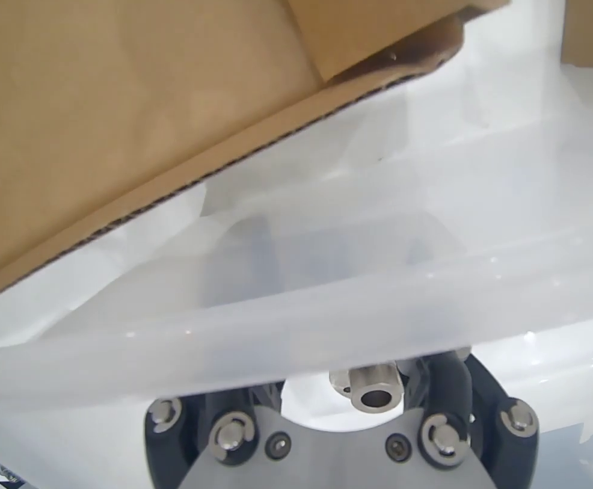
Input: Are the camera and the surface at column 503, row 99 separated by more than 6 cm? True or false?
Output: true
Input: depth of the surface at column 301, row 87
No need to be exact. Answer in a sentence.
Output: I'd say 11 cm.
Input: I want to know how far the surface at column 301, row 87 is from the surface at column 591, row 113. No need to be exact. Tell me briefly.
Output: ~12 cm
Input: Find which of the surface at column 82, row 195 and the surface at column 565, row 426 lies farther from the camera. Tell me briefly.
Output: Looks like the surface at column 565, row 426.
Input: Tell me how far into the scene the surface at column 591, row 113 sits, measured from the camera. No need to be exact. Answer in a sentence.
Output: I'd estimate 10 cm.
Input: At what distance from the camera does the surface at column 181, row 139 appear? No need to be exact. Answer in a sentence.
Output: It's 12 cm away.
Input: Quick one: depth of the surface at column 227, row 175? No need to be exact. Answer in a sentence.
Output: Its depth is about 13 cm.
